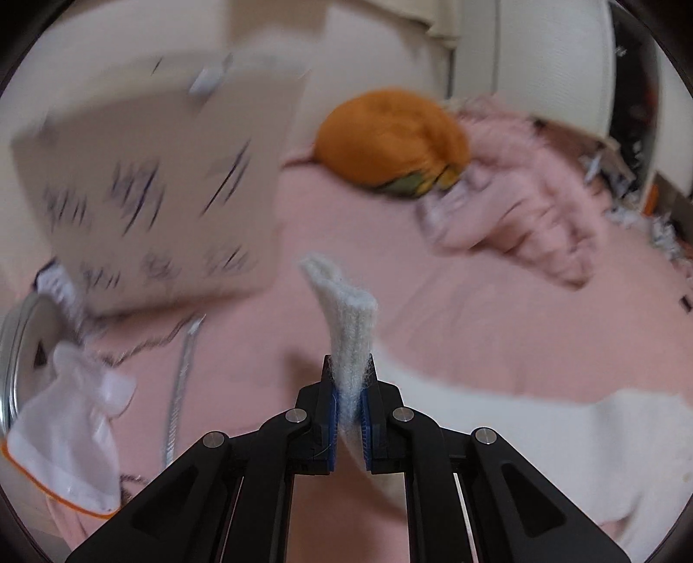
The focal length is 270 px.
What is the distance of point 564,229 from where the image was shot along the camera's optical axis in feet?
1.194

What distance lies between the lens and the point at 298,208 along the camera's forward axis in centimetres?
46.6

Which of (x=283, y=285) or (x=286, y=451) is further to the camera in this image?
(x=283, y=285)

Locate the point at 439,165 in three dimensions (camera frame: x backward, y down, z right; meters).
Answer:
(-0.471, -0.262, 0.190)

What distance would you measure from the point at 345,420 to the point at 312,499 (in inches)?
5.01

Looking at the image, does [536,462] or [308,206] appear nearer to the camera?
[536,462]

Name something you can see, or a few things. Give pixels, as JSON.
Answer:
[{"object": "cardboard box", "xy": [147, 203]}, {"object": "plastic bag", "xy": [69, 437]}]

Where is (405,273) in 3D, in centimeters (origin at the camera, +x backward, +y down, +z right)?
(-35.5, -3.0, 8.2)

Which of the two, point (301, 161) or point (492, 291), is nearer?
point (492, 291)

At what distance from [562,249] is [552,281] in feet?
0.209

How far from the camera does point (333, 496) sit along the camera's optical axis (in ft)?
0.527

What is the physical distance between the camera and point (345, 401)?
93 mm

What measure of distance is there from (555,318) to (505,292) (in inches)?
3.66

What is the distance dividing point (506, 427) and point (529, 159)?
60.1 cm

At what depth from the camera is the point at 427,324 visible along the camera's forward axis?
0.958 ft

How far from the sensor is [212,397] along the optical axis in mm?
208

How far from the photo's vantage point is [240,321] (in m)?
0.280

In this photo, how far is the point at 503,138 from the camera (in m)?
0.550
